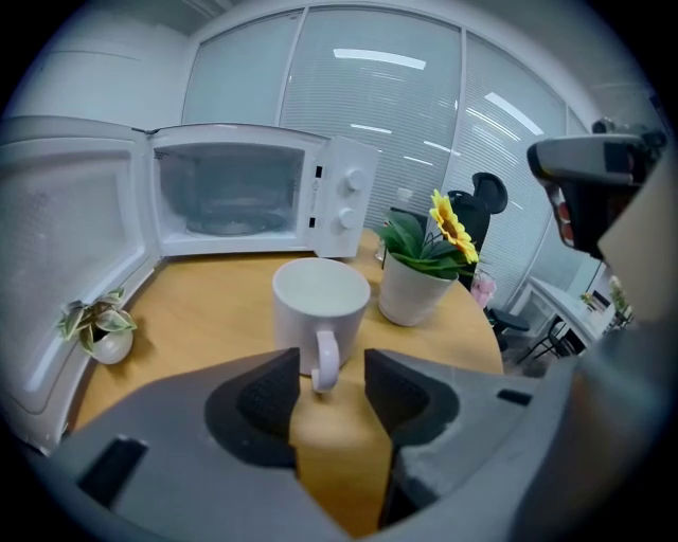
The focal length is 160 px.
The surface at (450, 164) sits 72.9 centimetres from the camera.
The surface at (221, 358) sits 13.7 centimetres from the camera.
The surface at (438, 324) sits 24.2 centimetres from the camera.
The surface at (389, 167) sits 82.9 centimetres from the camera.
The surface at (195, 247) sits 25.0 centimetres from the camera.
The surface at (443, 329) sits 23.2 centimetres from the camera.
